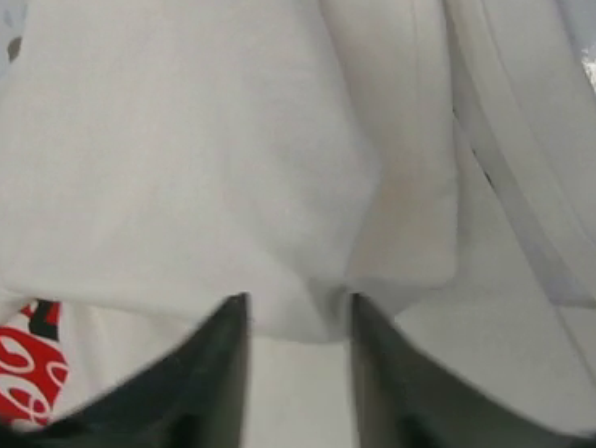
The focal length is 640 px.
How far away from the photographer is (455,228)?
0.202 meters

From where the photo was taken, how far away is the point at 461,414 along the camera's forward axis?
3.08 inches

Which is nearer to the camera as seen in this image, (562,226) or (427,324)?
(562,226)

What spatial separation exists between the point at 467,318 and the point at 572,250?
3.9cm

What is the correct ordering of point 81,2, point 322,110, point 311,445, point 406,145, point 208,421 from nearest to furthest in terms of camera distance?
point 208,421 < point 322,110 < point 406,145 < point 311,445 < point 81,2

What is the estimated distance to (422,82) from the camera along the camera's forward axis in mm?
205

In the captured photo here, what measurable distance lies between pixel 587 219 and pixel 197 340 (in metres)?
0.128

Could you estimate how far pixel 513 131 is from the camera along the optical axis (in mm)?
193

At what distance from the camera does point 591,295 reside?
0.186m

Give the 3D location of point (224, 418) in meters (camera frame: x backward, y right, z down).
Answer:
(-0.096, -0.011, 0.030)

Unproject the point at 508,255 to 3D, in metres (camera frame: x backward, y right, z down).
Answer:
(-0.197, 0.066, 0.010)

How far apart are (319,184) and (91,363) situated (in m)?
0.166

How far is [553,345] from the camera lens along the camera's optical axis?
19.3cm

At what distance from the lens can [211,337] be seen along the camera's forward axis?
11.2cm

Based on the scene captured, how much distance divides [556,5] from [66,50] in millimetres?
200

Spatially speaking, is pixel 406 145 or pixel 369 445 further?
pixel 406 145

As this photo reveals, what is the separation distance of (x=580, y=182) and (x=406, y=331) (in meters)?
0.073

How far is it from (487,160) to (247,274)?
83 mm

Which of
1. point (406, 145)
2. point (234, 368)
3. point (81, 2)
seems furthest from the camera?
point (81, 2)

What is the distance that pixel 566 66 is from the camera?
0.185 meters

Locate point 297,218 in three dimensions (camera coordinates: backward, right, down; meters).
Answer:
(-0.183, 0.000, -0.002)

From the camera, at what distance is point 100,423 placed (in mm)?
75
